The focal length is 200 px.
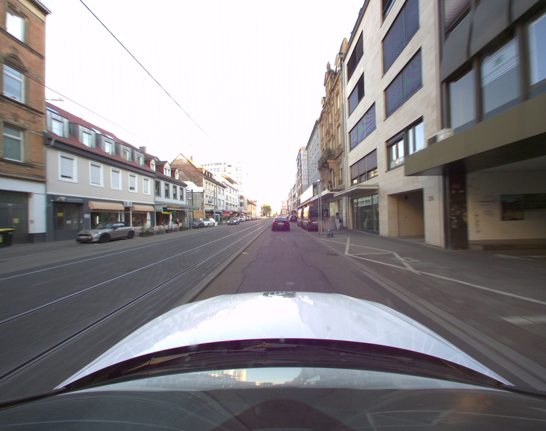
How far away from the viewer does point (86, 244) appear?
14.4 m

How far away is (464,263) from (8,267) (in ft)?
49.7

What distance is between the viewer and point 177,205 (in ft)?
97.0

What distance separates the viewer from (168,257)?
301 inches

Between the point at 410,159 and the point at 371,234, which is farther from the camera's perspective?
the point at 371,234

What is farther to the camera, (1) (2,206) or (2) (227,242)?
(1) (2,206)

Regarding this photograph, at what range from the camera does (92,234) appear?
13854 mm

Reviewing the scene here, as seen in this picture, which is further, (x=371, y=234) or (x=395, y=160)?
(x=371, y=234)

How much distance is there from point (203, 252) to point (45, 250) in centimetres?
1072

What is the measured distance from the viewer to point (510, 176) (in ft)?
26.3

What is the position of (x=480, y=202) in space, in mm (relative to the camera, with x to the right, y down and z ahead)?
(7985, -445, 8006)

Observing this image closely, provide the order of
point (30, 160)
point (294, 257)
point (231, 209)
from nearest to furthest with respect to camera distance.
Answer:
1. point (294, 257)
2. point (30, 160)
3. point (231, 209)

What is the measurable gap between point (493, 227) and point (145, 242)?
18594mm

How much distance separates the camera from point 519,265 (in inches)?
217

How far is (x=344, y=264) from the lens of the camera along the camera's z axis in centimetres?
666

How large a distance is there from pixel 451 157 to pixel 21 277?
12.4 metres

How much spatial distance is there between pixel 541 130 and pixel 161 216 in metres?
32.3

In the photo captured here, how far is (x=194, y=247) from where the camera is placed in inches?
402

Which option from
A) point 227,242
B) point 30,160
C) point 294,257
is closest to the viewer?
point 294,257

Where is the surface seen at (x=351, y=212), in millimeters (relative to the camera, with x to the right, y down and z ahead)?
(6988, -127, 19140)

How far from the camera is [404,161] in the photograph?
8.26 m

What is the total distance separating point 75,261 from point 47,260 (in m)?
2.44

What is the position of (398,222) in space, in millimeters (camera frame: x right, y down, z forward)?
(7558, 514, 12710)
